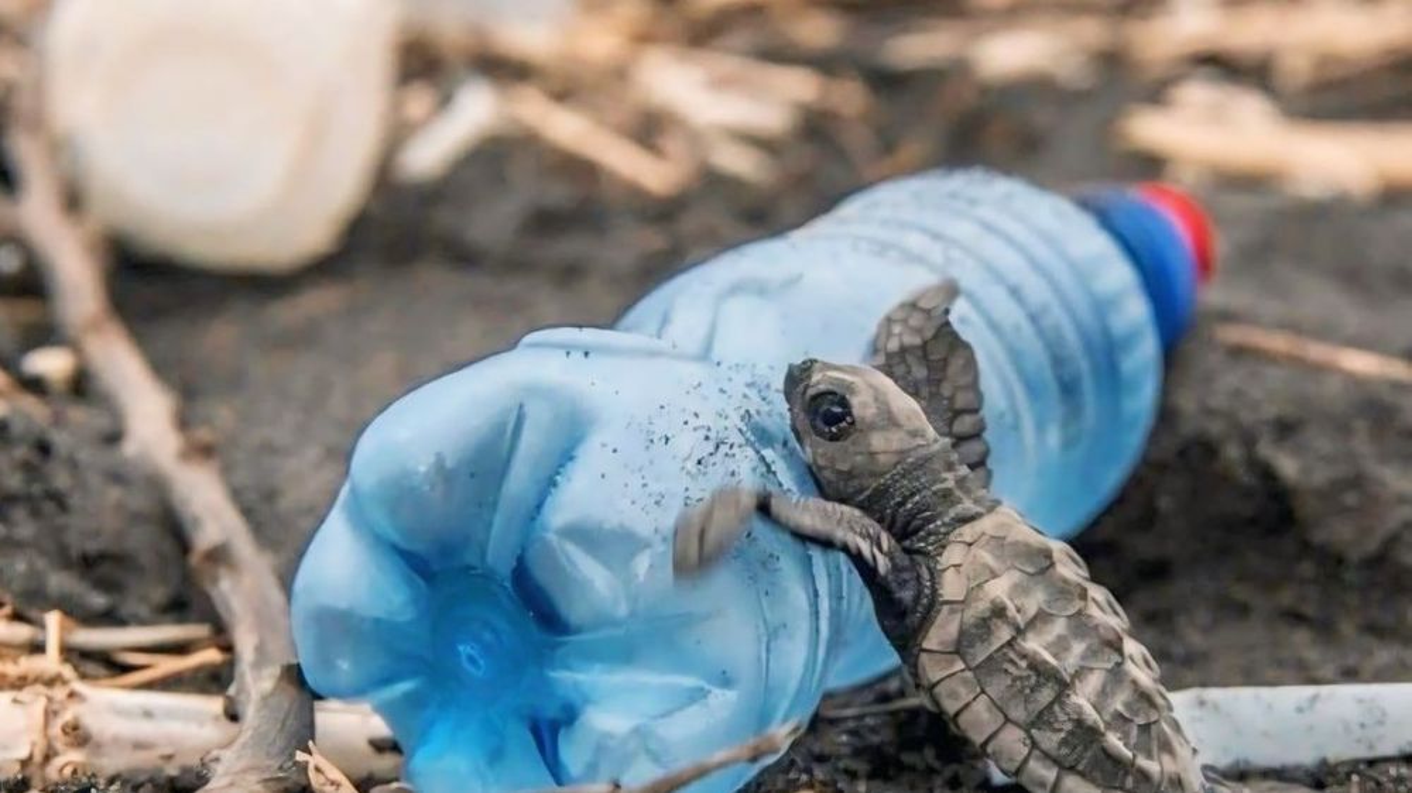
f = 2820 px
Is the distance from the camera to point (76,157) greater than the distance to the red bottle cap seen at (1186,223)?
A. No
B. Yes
B
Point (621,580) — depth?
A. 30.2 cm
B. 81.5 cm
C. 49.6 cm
C
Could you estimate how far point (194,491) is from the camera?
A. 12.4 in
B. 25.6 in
B
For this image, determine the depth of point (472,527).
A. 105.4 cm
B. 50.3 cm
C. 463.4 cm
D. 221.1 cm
B
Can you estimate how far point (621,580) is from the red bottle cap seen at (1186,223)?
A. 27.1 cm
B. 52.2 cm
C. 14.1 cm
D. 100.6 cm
A
